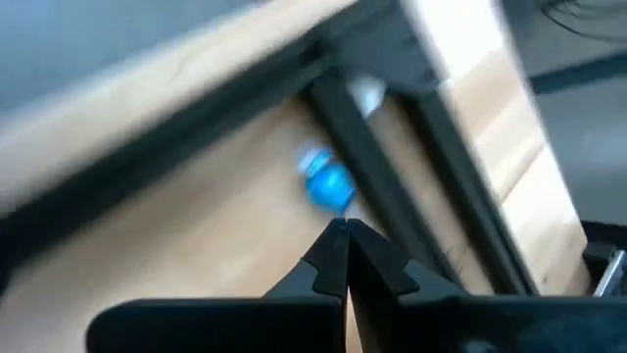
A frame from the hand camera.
| the spot at pixel 576,321 camera range | 3.5 centimetres. |
| the spot at pixel 161,276 camera range | 13.3 centimetres. |
| the spot at pixel 451,189 camera range | 20.1 centimetres. |
| the spot at pixel 316,221 camera range | 16.8 centimetres. |
| the spot at pixel 523,83 camera range | 25.5 centimetres. |
| the spot at pixel 444,200 camera range | 20.3 centimetres. |
| the spot at pixel 138,22 camera distance | 12.8 centimetres. |
